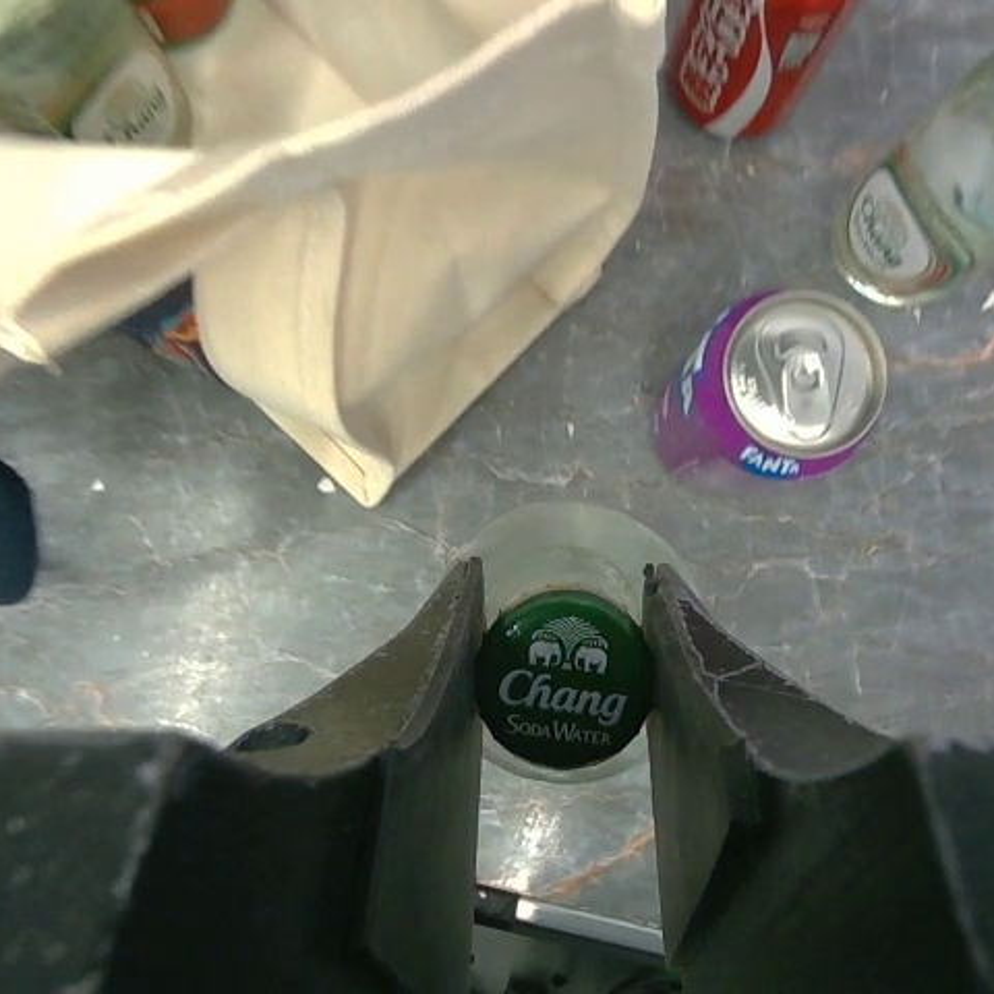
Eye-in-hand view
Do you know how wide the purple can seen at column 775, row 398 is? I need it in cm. 7.1 cm wide.
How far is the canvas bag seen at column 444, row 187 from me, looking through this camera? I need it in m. The depth is 0.262 m.
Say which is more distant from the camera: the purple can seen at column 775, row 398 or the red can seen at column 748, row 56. The red can is the farther one.
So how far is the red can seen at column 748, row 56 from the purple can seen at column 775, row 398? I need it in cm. About 15.3 cm.
